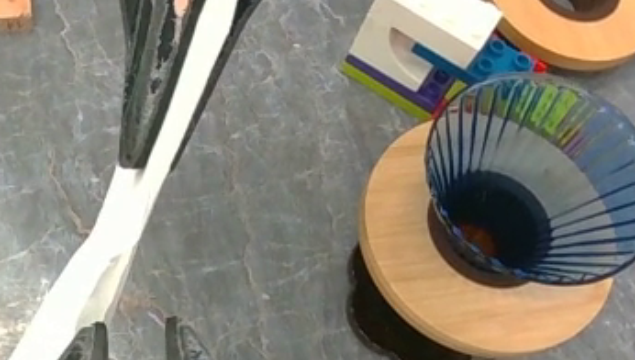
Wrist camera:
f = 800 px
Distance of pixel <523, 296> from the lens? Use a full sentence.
From the lens, pixel <523, 296> is about 15.0 in away.
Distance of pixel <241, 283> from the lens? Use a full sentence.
From the lens, pixel <241, 283> is about 17.7 in away.
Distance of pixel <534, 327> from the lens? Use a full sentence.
From the lens, pixel <534, 327> is about 14.8 in away.
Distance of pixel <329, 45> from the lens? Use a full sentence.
From the lens, pixel <329, 45> is about 21.3 in away.
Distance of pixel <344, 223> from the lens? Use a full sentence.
From the lens, pixel <344, 223> is about 19.0 in away.
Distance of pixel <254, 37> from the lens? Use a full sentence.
From the lens, pixel <254, 37> is about 20.8 in away.
